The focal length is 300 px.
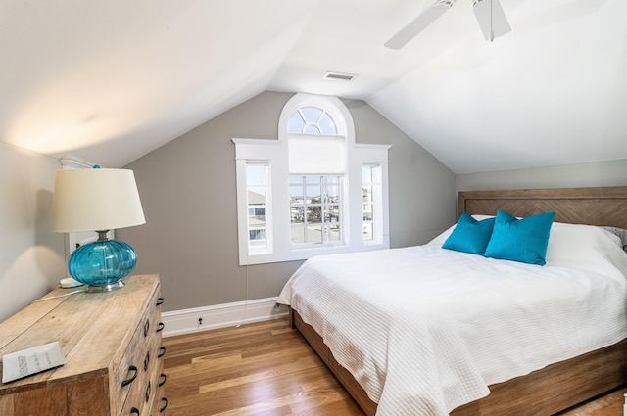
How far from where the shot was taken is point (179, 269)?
3.00 meters

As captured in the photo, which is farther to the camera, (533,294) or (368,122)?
(368,122)

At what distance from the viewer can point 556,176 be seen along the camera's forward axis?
10.0 ft

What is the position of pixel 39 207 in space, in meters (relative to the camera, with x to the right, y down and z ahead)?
(-1.33, 0.00, 1.45)

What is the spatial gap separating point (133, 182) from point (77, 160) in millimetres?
651

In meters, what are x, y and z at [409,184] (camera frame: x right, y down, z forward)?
(1.28, -0.31, 3.96)

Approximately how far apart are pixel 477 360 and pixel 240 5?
2.08m

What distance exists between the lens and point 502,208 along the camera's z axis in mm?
3502

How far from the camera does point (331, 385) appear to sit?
213 centimetres

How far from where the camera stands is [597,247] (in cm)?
233

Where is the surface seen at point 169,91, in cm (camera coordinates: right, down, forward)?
(-85, -69, 177)

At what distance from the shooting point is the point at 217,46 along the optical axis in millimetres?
1584

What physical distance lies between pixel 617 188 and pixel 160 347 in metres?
3.67

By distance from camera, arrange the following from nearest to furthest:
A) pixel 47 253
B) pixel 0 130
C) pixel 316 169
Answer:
pixel 0 130, pixel 47 253, pixel 316 169

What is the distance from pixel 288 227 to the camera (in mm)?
3348

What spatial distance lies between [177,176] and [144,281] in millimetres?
1598

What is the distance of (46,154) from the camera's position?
5.04ft

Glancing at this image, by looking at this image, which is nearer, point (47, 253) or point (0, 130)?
point (0, 130)

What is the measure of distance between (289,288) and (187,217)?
1.25 m

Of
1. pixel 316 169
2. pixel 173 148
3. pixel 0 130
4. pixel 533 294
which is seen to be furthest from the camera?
pixel 316 169

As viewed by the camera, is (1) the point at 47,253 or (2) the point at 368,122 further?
(2) the point at 368,122

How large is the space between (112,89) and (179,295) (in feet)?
7.30

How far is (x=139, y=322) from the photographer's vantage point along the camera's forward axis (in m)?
1.15
